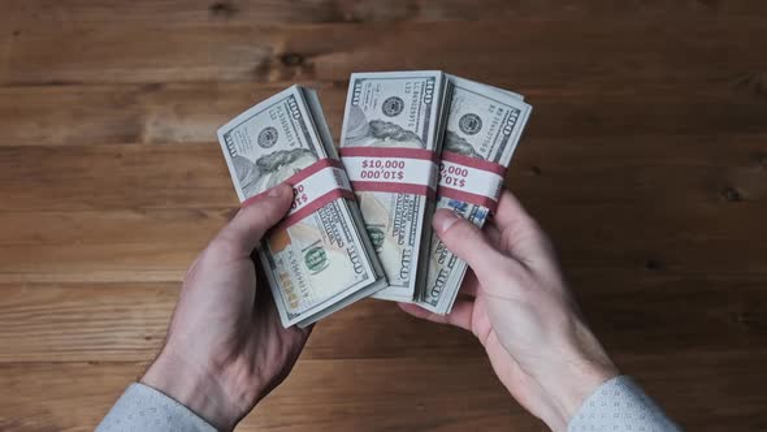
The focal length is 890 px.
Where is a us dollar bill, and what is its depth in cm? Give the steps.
Position in the image: (319, 237)
Opposite edges: (264, 102), (334, 310)
Apparent size = √((334 - 264)² + (310 - 102)²) = 219 px
True size ≈ 15.2 cm
Depth = focal length × true size / apparent size = 890 × 15.2 / 219 = 61.8 cm
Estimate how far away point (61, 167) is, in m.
0.810
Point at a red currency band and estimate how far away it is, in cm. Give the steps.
Position in the image: (313, 202)
Opposite edges: (243, 207), (342, 168)
Apparent size = √((342 - 243)² + (207 - 168)²) = 106 px
True size ≈ 7.3 cm
Depth = focal length × true size / apparent size = 890 × 7.3 / 106 = 61.3 cm
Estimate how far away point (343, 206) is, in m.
0.604
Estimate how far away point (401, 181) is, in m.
0.621
